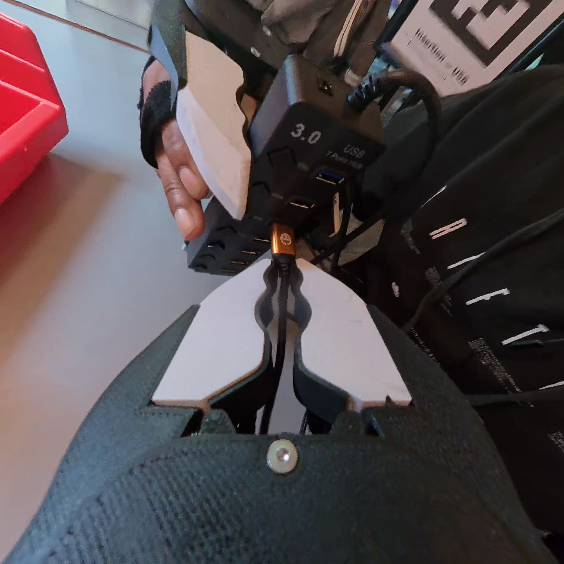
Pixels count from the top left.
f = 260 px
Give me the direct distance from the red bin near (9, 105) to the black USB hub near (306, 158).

Around 0.31 m.

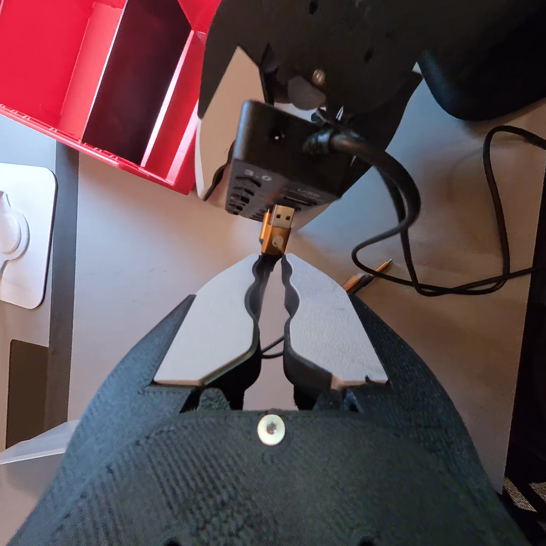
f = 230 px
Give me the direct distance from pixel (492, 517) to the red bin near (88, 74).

Around 0.54 m.

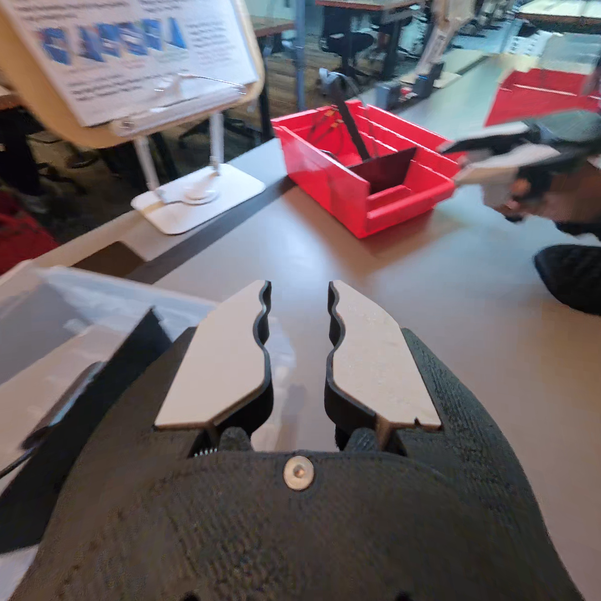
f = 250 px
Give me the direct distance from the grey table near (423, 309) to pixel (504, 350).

Around 0.10 m.

